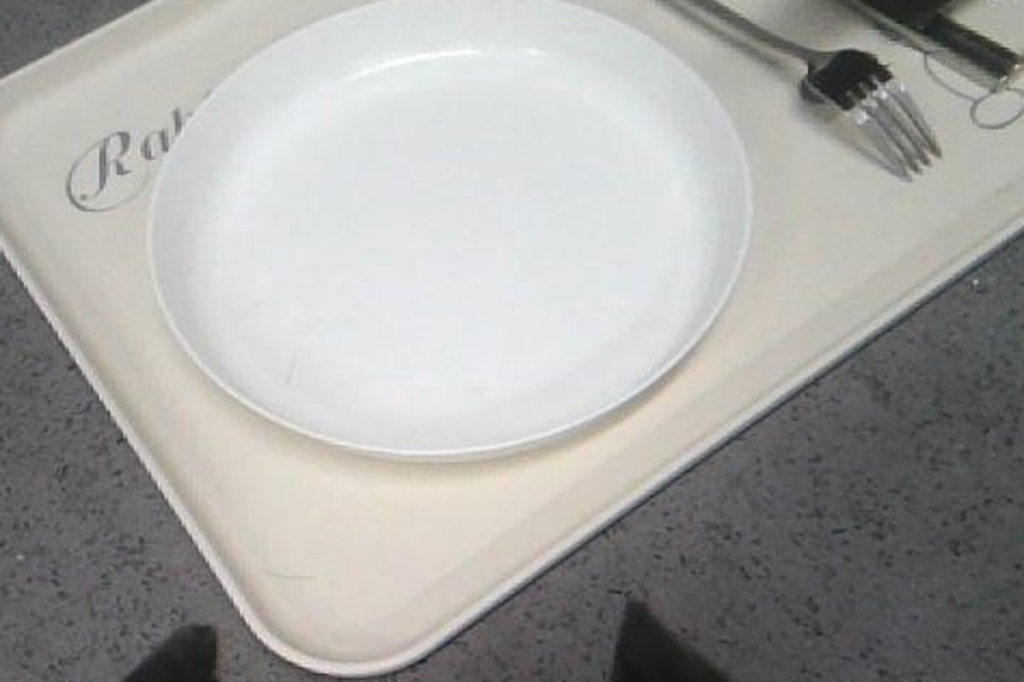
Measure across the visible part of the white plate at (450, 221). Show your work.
Physical size ~ 18.1 cm
Edge pixels: (152, 223), (748, 223)
Size in the image = 748 - 152 = 596 px
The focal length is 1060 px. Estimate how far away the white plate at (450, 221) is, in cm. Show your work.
Depth = focal length * physical size / size in the image = 1060 * 18.1 / 596 = 32.2 cm
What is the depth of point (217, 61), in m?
0.392
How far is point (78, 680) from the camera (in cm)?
28.1
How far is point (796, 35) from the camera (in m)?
0.370
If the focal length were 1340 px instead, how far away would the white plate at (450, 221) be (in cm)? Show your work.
Depth = focal length * physical size / size in the image = 1340 * 18.1 / 596 = 40.7 cm
